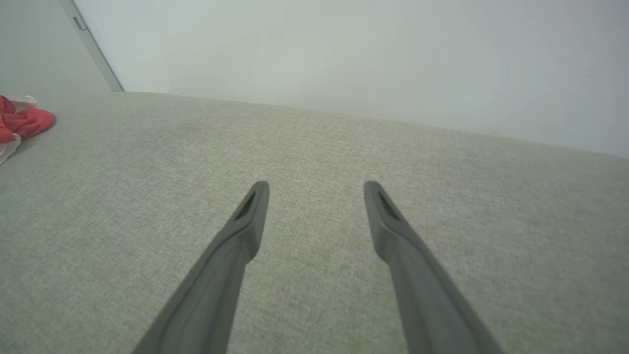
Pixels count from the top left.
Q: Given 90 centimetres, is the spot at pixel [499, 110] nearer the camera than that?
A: yes
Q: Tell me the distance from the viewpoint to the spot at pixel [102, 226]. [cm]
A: roughly 17.1 centimetres
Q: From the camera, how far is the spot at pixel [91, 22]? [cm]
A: roughly 63.5 centimetres
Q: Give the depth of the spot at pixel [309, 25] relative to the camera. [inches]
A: roughly 16.3 inches
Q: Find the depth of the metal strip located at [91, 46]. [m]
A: roughly 0.674 metres
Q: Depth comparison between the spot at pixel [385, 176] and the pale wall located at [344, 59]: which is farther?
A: the pale wall located at [344, 59]
